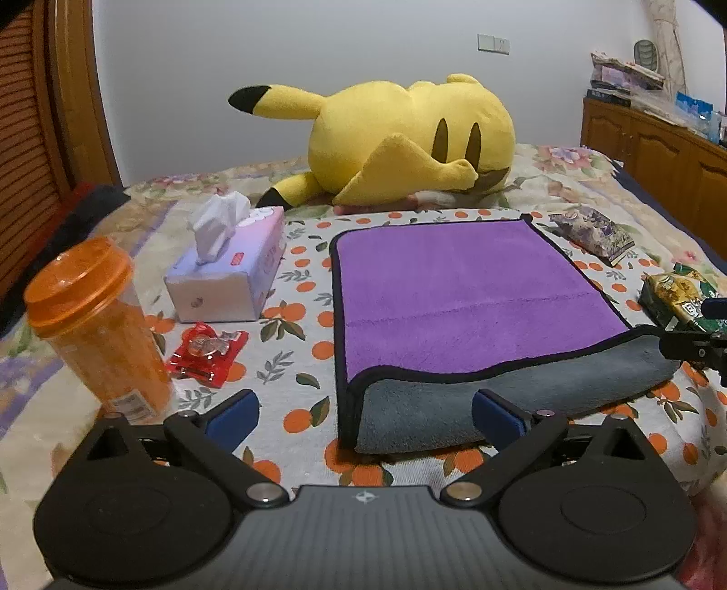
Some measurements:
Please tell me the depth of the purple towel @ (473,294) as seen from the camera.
32.3 cm
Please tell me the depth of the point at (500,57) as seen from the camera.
122.0 cm
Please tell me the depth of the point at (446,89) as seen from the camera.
51.2 cm
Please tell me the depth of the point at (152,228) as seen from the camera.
53.2 cm
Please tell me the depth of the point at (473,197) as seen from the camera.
60.3 cm
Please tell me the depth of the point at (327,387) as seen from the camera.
24.9 cm
